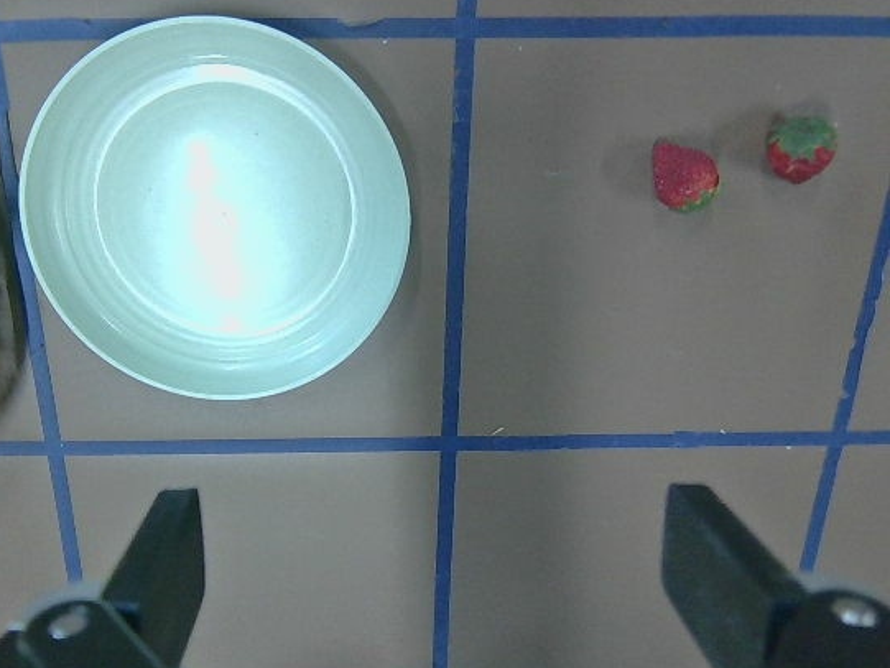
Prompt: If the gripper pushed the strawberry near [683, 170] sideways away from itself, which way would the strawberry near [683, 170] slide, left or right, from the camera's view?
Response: right

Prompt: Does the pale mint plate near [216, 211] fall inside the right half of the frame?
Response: no

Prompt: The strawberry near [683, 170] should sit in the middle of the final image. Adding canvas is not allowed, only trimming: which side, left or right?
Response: left

